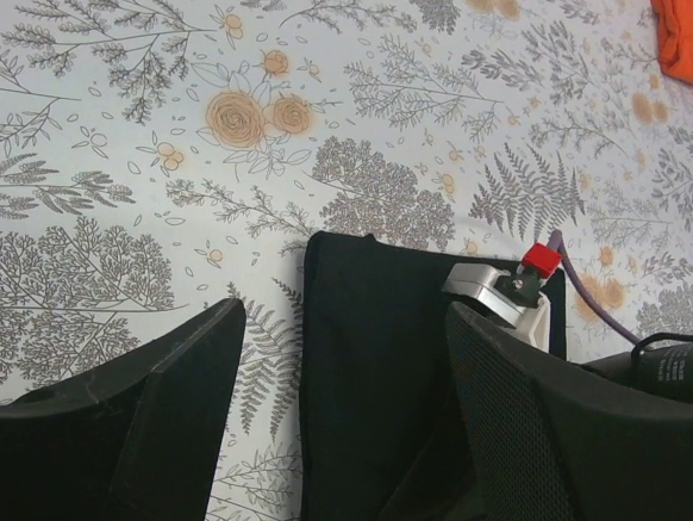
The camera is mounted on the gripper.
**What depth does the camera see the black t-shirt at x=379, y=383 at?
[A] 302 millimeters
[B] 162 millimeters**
A

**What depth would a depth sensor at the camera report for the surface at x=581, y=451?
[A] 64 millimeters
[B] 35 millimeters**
A

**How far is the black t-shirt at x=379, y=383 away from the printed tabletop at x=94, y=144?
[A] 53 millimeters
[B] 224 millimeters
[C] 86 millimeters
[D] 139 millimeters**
B

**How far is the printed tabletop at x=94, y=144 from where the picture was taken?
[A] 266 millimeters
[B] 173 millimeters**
A

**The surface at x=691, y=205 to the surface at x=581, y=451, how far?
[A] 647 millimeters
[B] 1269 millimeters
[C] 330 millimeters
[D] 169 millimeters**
A

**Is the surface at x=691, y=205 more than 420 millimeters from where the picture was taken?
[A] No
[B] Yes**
B

